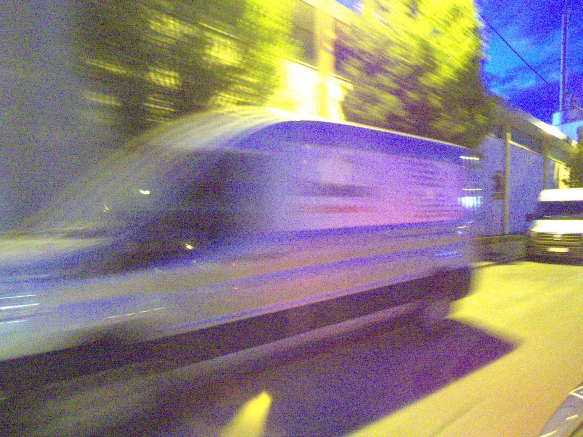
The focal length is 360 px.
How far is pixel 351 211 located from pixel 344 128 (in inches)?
30.6

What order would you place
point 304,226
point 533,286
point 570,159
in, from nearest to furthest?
point 304,226 < point 533,286 < point 570,159

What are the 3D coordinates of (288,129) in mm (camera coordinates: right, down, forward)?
(-26, -740, 3111)

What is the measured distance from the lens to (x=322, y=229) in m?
3.29

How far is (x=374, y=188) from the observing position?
12.2 feet

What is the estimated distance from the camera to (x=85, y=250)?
2.18 meters

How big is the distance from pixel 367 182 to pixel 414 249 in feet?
3.39

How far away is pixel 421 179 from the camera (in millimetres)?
4218

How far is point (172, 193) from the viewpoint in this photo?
250cm

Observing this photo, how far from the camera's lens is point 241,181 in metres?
2.82

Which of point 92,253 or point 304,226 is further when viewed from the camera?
point 304,226

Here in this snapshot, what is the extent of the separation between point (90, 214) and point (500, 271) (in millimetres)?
9893

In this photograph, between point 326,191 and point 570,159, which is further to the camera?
point 570,159

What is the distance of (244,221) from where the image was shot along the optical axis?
2.87 metres

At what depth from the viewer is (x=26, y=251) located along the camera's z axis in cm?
205

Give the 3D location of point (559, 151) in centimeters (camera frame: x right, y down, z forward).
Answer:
(2316, -556, 3124)

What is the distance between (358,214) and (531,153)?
28318 millimetres

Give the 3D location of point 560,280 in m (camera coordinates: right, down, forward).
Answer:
(6.24, 1.38, 8.40)

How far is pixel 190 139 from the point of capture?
271 centimetres

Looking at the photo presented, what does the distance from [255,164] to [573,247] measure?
487 inches

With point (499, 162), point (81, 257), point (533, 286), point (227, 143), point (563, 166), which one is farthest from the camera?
point (563, 166)

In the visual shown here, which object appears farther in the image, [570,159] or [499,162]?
[570,159]

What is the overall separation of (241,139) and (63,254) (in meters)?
1.42
